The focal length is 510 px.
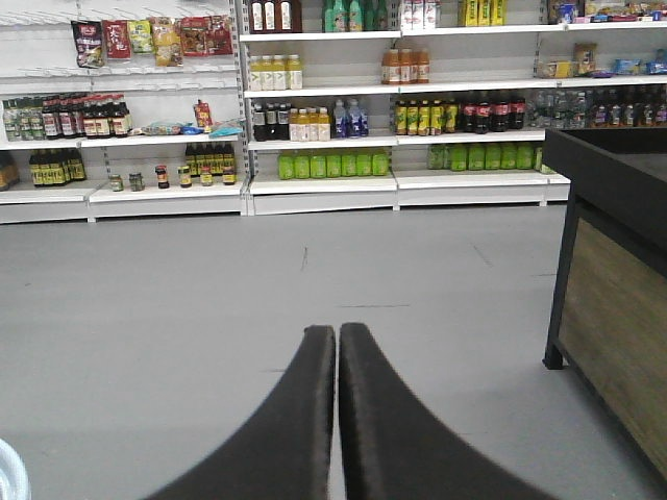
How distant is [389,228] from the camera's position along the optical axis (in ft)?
9.383

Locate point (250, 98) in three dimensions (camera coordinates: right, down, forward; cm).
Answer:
(-49.7, -84.1, 318.8)

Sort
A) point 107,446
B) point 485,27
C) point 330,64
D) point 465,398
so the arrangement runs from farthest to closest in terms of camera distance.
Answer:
point 330,64
point 485,27
point 465,398
point 107,446

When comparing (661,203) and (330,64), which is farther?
(330,64)

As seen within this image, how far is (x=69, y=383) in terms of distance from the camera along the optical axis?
1676mm

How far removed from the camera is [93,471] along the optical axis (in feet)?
4.369

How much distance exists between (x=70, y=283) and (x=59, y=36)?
1.674m

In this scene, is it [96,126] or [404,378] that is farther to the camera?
[96,126]

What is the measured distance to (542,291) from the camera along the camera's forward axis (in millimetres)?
2140

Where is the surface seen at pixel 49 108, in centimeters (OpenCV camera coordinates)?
(-165.2, -73.9, 305.2)

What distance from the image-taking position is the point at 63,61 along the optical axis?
125.52 inches

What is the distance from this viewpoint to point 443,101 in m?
3.131

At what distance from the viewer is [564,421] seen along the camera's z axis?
4.714ft

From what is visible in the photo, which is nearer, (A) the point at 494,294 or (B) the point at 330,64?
(A) the point at 494,294

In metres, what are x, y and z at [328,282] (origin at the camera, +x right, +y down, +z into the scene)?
(-0.011, 0.215, 2.274)

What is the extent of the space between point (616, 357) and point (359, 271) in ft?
4.099

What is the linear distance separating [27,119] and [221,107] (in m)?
1.129

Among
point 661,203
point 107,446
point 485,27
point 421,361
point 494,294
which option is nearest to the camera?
point 661,203

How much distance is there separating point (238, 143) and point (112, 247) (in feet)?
3.413

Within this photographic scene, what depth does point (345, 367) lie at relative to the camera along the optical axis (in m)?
0.100

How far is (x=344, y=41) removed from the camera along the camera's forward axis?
314.5 centimetres

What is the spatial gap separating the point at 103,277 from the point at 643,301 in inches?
84.87

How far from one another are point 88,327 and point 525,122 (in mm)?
2703
